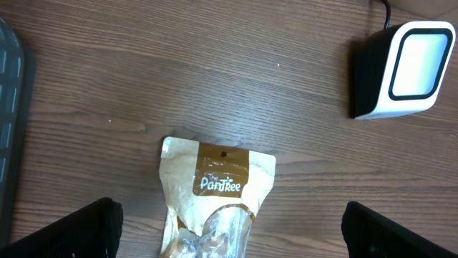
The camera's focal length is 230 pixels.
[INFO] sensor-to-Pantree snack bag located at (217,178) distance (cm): 28.5
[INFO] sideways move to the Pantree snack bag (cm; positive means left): 1.5
